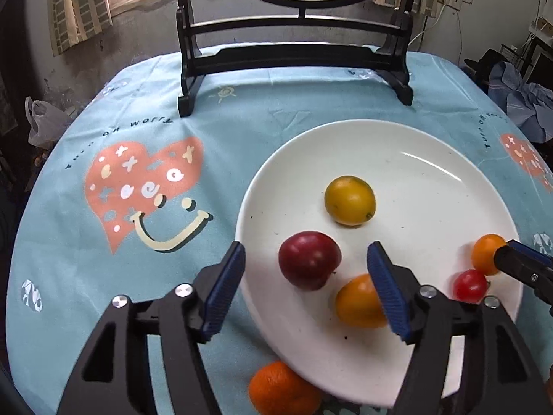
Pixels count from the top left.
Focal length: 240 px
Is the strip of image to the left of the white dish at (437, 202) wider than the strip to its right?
yes

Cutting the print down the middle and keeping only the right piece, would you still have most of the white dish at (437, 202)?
yes

